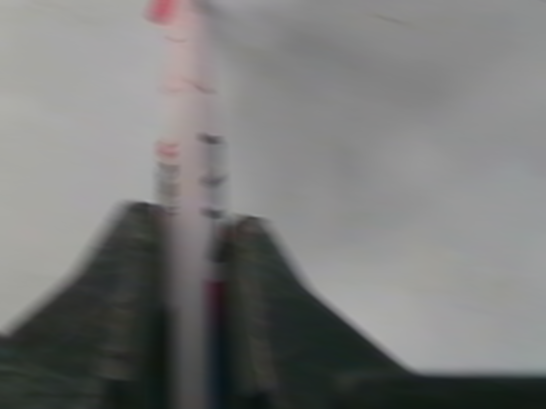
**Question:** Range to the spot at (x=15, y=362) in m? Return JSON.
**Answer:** {"result_m": 0.085}

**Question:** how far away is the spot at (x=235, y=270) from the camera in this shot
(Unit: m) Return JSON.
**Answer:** {"result_m": 0.117}

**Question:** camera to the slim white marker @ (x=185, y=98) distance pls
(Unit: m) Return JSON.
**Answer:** {"result_m": 0.148}

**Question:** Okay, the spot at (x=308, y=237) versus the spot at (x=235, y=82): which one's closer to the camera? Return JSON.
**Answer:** {"result": "spot at (x=235, y=82)"}

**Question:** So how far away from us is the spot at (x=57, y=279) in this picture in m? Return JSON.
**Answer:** {"result_m": 0.284}

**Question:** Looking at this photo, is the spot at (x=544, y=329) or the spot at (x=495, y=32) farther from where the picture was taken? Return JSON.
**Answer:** {"result": "spot at (x=544, y=329)"}

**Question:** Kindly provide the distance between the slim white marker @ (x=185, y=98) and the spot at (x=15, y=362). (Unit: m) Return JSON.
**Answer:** {"result_m": 0.072}

